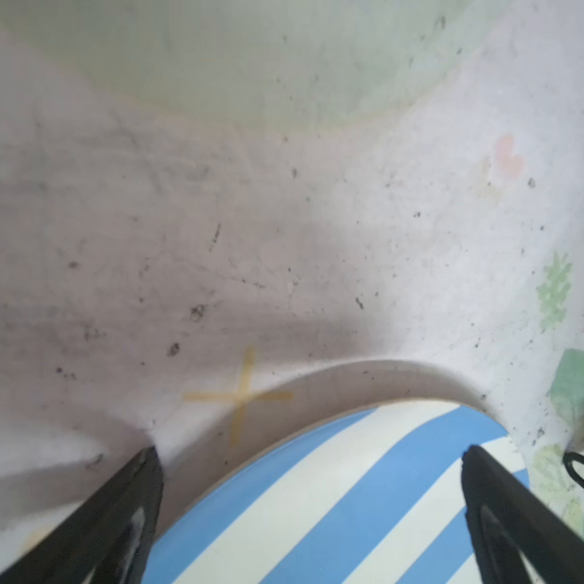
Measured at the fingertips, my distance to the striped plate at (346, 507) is 0.044 m.
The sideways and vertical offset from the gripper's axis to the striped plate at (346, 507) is 0.013 m right and 0.039 m down.
